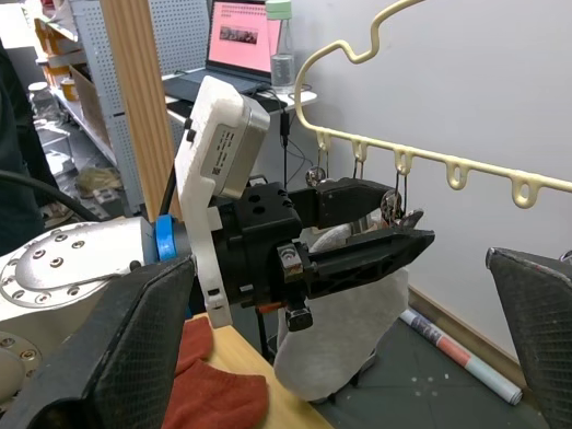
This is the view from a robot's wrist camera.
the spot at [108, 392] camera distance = 2.4 in
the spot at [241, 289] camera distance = 7.5 in
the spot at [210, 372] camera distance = 14.8 in
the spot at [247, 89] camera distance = 44.6 in
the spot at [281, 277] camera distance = 7.3 in
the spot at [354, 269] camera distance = 7.4 in
